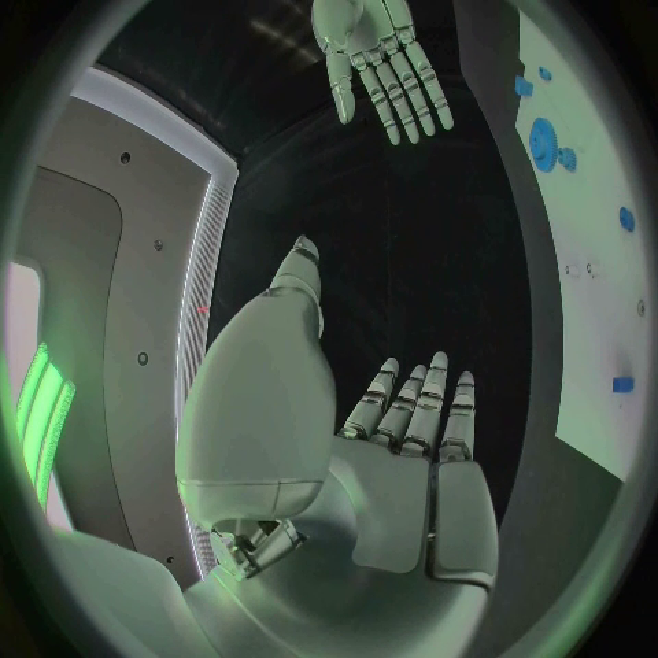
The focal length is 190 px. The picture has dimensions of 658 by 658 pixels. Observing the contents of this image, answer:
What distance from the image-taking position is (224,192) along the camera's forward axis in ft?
3.77

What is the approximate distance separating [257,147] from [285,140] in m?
0.41

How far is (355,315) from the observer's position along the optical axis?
588 mm

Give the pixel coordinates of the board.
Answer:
(591, 204)

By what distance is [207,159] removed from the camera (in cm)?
102.9

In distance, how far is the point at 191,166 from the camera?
0.94 m

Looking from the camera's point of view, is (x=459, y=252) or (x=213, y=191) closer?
(x=459, y=252)

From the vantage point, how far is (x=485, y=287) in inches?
15.90

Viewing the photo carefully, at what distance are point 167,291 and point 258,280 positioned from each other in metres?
0.70

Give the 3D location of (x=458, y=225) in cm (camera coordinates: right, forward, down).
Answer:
(38.6, 45.2, -25.3)

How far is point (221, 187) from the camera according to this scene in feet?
3.72

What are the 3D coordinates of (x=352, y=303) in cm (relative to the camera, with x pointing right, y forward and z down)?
(6.8, 59.8, -6.7)

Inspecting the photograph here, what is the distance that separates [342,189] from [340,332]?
0.47 metres

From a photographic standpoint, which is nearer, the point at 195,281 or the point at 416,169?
the point at 416,169

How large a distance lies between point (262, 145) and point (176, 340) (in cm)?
129.5

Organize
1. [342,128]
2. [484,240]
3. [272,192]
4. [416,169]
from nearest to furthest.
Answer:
[484,240]
[416,169]
[342,128]
[272,192]

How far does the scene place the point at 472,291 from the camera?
0.42 metres

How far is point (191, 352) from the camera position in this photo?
39.49 inches
